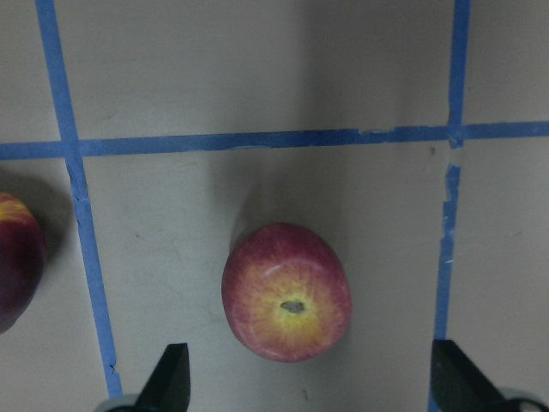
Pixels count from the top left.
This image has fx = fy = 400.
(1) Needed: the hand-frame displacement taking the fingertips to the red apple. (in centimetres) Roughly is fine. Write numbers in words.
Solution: one centimetre left, one centimetre up, five centimetres forward
